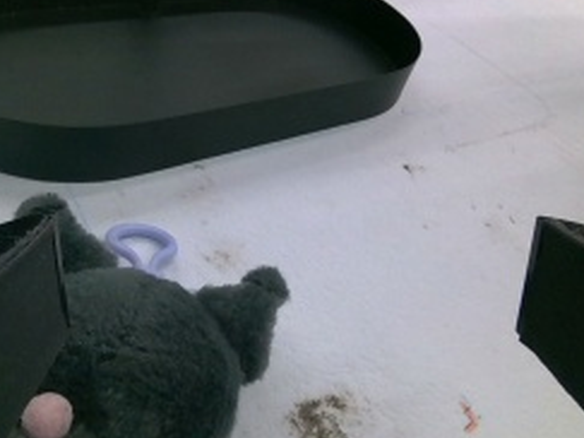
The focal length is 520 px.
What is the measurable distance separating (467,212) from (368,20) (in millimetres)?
176

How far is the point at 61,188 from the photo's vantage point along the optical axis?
0.215 metres

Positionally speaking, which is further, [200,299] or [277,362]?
[277,362]

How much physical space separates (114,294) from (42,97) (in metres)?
0.168

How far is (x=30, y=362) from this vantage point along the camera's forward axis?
76 mm

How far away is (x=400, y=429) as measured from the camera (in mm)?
183

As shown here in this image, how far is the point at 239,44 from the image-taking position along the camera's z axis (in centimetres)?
33.7

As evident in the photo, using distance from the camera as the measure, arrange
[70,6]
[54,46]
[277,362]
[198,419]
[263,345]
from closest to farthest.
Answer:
[198,419] → [263,345] → [277,362] → [54,46] → [70,6]

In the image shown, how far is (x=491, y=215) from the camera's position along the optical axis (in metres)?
0.283

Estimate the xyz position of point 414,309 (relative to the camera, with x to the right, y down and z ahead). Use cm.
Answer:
(5.0, 3.7, 22.3)

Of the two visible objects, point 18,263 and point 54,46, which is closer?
point 18,263

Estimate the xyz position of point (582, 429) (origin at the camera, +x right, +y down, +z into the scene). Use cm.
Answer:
(10.7, 7.8, 20.5)

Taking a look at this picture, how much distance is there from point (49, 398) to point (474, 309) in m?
0.181

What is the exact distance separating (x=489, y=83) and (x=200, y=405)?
1.144 feet

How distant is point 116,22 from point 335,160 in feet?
0.540

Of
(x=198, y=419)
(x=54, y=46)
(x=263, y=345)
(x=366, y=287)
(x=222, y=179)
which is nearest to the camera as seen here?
(x=198, y=419)

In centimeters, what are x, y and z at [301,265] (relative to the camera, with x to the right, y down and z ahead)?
(0.3, 2.0, 22.2)

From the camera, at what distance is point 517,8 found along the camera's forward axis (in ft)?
1.762

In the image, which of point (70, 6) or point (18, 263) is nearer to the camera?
point (18, 263)

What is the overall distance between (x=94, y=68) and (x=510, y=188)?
9.50 inches

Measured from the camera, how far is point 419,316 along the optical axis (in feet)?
0.723

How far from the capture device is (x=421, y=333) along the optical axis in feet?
0.705

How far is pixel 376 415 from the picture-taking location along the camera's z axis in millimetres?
184
